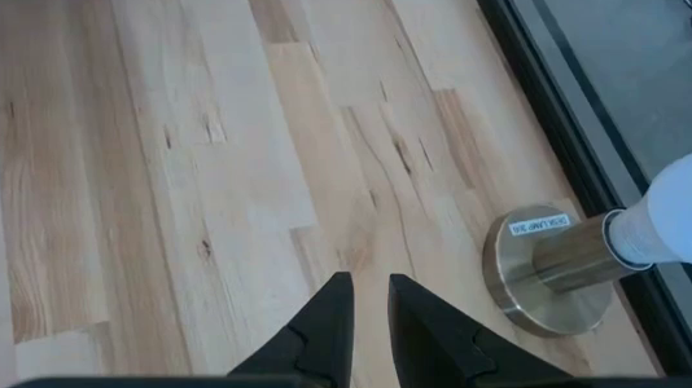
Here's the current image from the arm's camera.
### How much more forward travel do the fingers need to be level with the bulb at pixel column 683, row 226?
Around 87 mm

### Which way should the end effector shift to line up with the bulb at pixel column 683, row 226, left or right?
Right

